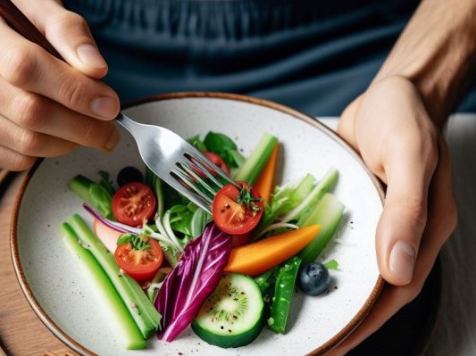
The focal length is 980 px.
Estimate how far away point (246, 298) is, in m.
0.527
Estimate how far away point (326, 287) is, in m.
0.538
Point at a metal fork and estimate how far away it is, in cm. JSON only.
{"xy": [177, 162], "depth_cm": 57.3}
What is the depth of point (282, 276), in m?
0.541
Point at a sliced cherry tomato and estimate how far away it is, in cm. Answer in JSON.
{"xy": [237, 209], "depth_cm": 55.0}
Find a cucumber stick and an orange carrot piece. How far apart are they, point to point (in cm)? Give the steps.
Cucumber stick: pixel (104, 292), depth ≈ 54.2 cm
Orange carrot piece: pixel (270, 251), depth ≈ 54.6 cm
Gap in the image plane ≈ 9.5 cm
Depth gap = 54.6 - 54.2 = 0.4 cm
Straight-line distance = √(gap in the image plane² + depth gap²) = √(9.5² + 0.4²) = 9.5 cm
